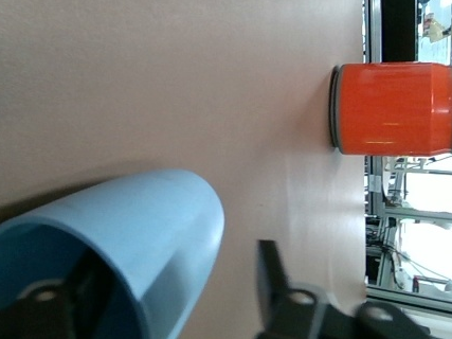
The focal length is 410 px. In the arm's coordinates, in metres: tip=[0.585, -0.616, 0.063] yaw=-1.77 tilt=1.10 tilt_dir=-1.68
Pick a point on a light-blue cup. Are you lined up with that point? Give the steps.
Light-blue cup: at (155, 225)
Spot straight below the gripper: (185, 274)
Gap right in the image ≈ -0.011 m
Gap up in the image ≈ 0.021 m
Image right, in the arm's axes = (cos(yaw), sin(yaw)) = (cos(-1.77), sin(-1.77)) = (-0.198, -0.980)
Image up, in the arm's axes = (-sin(yaw), cos(yaw)) = (0.980, -0.198)
Move = gap right · image right + gap up · image up = -0.011 · (-0.198, -0.980) + 0.021 · (0.980, -0.198) = (0.023, 0.007) m
Goal = tip + move = (0.585, -0.616) + (0.023, 0.007) = (0.608, -0.609) m
Distance to move = √(0.023² + 0.007²) = 0.024 m
Lined up (within 0.02 m)? 0.024 ≥ 0.02, so no
